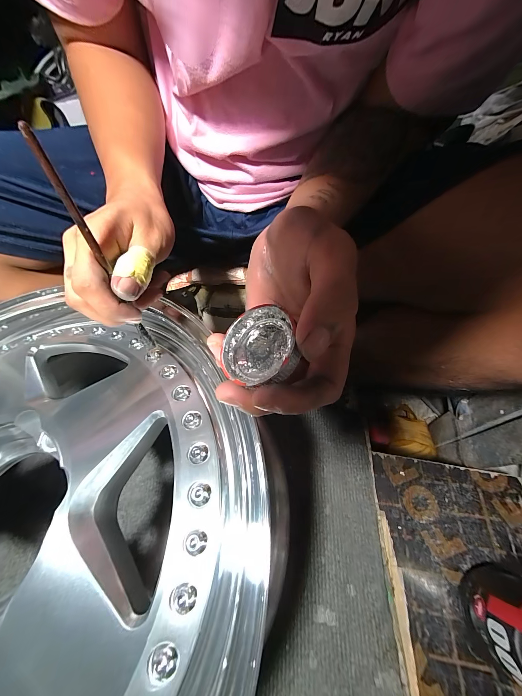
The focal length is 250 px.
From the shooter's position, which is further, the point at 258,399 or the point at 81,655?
the point at 81,655

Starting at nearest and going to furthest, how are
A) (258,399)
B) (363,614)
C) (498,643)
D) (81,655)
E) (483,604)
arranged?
1. (258,399)
2. (81,655)
3. (498,643)
4. (483,604)
5. (363,614)

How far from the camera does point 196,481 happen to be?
7.37 inches

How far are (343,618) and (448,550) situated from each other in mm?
144

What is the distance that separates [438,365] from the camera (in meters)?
0.238

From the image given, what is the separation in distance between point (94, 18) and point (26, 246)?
23.4cm

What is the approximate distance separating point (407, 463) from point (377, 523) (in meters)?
0.088

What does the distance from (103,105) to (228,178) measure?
143mm

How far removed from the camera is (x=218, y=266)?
0.444 meters

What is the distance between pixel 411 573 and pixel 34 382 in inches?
18.09

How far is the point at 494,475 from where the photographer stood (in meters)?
0.324

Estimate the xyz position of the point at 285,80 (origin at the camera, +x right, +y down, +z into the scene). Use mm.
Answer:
(23, -251, 234)

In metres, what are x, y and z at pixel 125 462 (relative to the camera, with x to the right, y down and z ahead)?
(-0.111, 0.094, 0.204)

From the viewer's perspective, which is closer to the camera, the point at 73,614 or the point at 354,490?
the point at 73,614

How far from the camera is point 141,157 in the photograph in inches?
9.80

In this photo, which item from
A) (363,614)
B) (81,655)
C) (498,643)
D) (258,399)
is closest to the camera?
(258,399)

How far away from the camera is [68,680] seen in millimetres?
138

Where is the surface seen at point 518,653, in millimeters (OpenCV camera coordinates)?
(200, 238, 194)

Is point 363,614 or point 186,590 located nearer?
point 186,590

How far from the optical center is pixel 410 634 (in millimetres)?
262

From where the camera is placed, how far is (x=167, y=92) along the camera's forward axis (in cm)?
31.2

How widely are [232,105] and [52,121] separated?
2.355 feet

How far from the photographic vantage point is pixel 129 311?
19.2 cm
